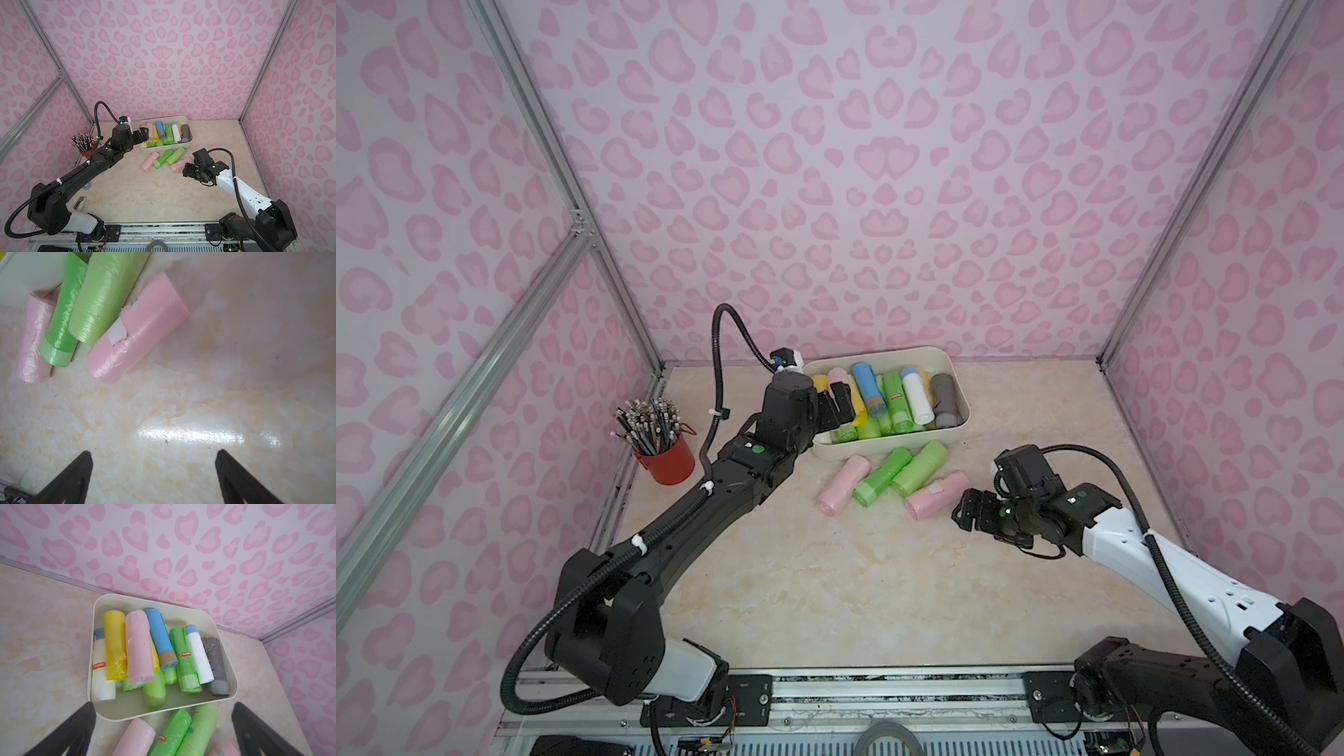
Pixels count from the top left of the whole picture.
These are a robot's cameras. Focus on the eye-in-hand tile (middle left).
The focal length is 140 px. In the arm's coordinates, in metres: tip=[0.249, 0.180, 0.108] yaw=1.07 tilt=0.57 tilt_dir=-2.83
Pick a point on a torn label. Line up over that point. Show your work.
Torn label: at (117, 332)
Going straight down, the gripper lands at: (183, 414)
Error right in the picture ≈ -0.060 m
Error up in the picture ≈ 0.091 m
Picture right, in the arm's axes = (cos(yaw), sin(yaw)) = (cos(1.07), sin(1.07)) = (0.480, 0.877)
Picture up, in the arm's axes = (-sin(yaw), cos(yaw)) = (-0.877, 0.480)
Move = error right · picture right + error up · picture up = -0.060 · (0.480, 0.877) + 0.091 · (-0.877, 0.480) = (-0.109, -0.009) m
New position = tip + move = (0.249, 0.180) + (-0.109, -0.009) = (0.140, 0.171) m
Length of the move = √((-0.109)² + (-0.009)²) = 0.109 m
Lined up to begin with (within 0.02 m)? 0.109 ≥ 0.02, so no
